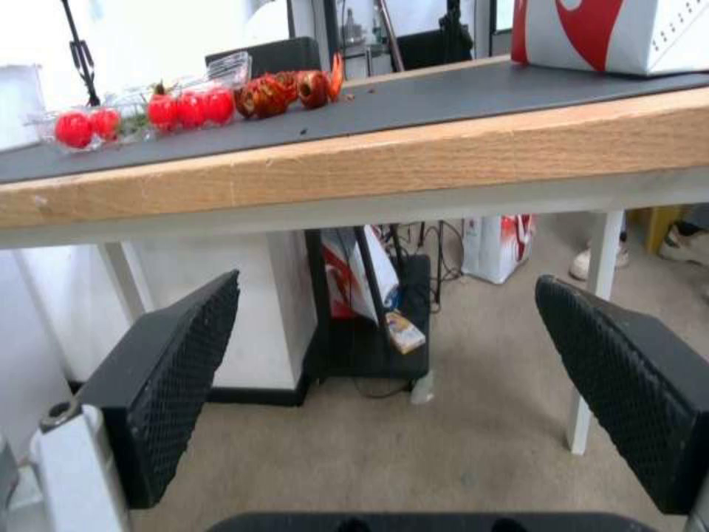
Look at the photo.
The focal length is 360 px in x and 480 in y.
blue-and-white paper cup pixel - can't see any blue-and-white paper cup
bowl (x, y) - not found
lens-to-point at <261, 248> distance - 1075mm
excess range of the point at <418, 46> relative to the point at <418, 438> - 1479mm
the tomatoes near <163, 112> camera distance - 369mm
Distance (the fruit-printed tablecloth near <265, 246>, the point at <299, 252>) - no fruit-printed tablecloth in this image
